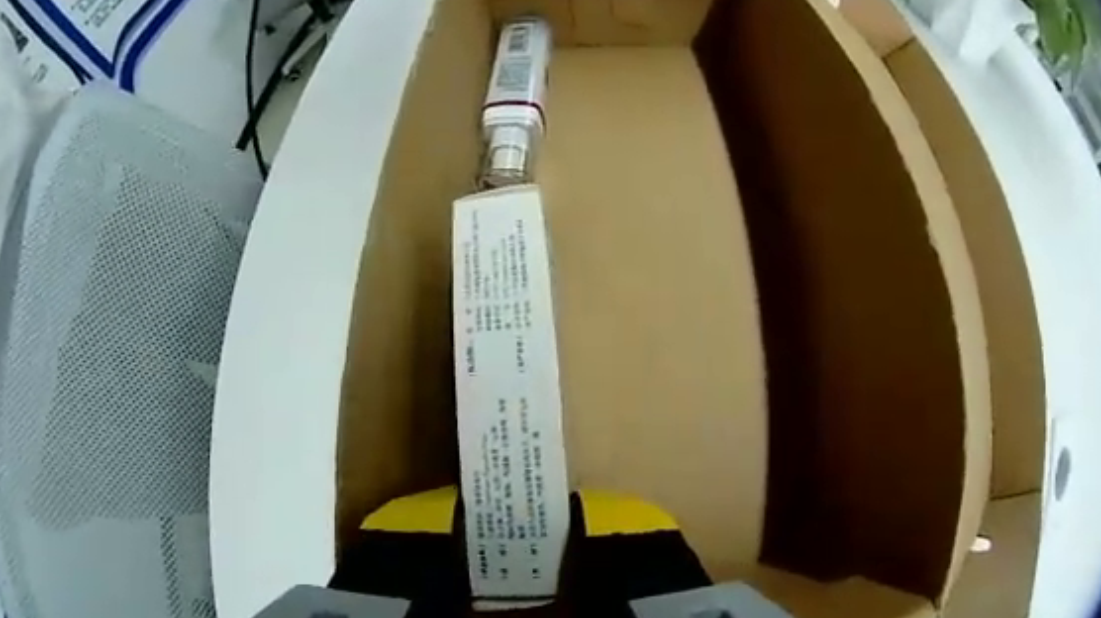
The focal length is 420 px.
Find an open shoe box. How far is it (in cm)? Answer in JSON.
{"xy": [666, 236], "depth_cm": 17.7}
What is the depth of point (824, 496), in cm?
10.9
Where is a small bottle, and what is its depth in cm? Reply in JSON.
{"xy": [511, 98], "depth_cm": 18.1}
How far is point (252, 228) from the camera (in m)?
0.232
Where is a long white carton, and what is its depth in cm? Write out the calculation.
Location: (511, 395)
Edge pixels: (458, 400), (559, 394)
Span in pixels = sqrt((559 - 458)^2 + (400 - 394)^2) = 101 px
Real span: about 2.6 cm
Distance = focal length * real span / span in pixels = 420 * 2.6 / 101 = 10.8 cm
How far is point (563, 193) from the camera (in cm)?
19.2
